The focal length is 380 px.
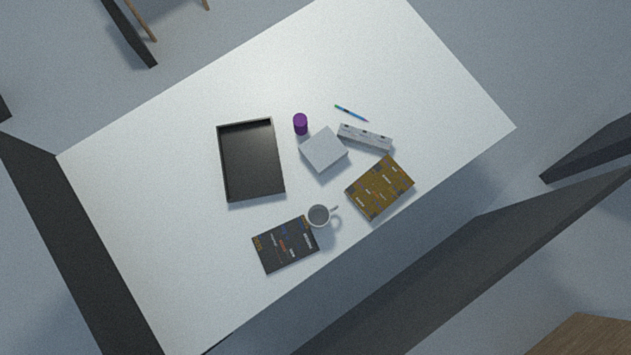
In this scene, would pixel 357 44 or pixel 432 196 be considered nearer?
pixel 357 44

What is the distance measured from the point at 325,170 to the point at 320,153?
2.44 inches

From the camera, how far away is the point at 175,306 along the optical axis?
121.5cm

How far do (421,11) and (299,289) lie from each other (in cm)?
183.2

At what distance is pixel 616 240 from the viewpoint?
81.04 inches

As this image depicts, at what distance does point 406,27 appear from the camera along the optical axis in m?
1.45

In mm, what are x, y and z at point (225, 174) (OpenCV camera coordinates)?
(-305, -11, 1290)

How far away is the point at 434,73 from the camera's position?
1.40m

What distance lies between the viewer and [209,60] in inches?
91.20

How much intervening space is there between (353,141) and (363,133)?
1.77 inches

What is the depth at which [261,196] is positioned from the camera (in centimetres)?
129.3

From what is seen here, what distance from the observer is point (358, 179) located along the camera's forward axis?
4.188ft

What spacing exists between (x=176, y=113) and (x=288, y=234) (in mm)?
593

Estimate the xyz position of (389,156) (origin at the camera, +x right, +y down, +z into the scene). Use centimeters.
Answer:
(24.9, -7.0, 129.5)

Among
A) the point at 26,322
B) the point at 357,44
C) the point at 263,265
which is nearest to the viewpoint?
the point at 263,265

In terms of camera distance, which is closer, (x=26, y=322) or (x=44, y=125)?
(x=26, y=322)

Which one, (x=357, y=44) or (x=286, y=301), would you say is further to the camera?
(x=286, y=301)

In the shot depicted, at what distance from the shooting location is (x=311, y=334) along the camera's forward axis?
1950 mm

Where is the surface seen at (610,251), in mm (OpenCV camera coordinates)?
(1576, 397, 2044)

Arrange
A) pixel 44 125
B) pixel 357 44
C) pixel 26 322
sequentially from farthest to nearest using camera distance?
pixel 44 125
pixel 26 322
pixel 357 44

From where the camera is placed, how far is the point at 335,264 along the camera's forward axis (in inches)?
80.00

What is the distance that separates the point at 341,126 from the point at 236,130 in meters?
0.37

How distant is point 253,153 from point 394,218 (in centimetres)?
104.4
